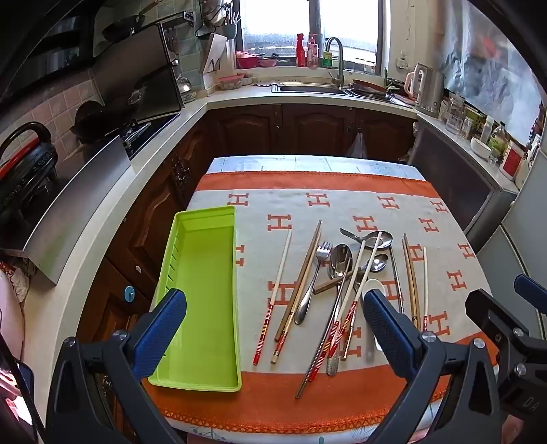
Tell me the distance from the viewpoint to pixel (x=134, y=77). (in cm) Tell me briefly.
Answer:
Estimated at 47.0 centimeters.
Report the depth value at pixel (x=143, y=168). (in cm) Tell me briefly.
Answer:
Approximately 40.6 centimeters.
What's the distance to pixel (x=284, y=64) from the camera position, in cm? Tell me briefly.
Answer:
Close to 112.5 centimeters.
